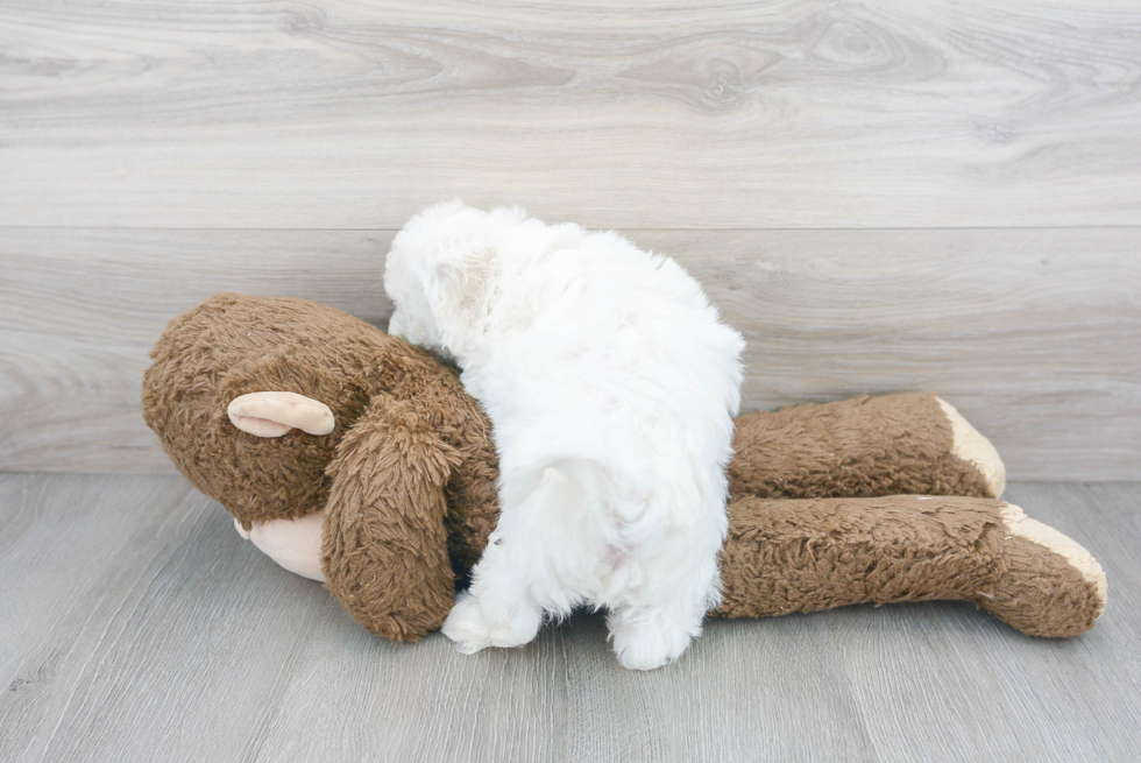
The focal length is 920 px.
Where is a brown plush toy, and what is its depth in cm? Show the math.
Location: (429, 484)
Edge pixels: (149, 421), (1099, 567)
Size in the image = sqrt((1099 - 149)^2 + (567 - 421)^2) = 961 px
Real size ≈ 63.4 cm
Distance from the camera = focal length * real size / size in the image = 920 * 63.4 / 961 = 60.7 cm
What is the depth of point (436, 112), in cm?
67.3
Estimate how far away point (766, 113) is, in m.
0.671
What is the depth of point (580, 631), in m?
0.626
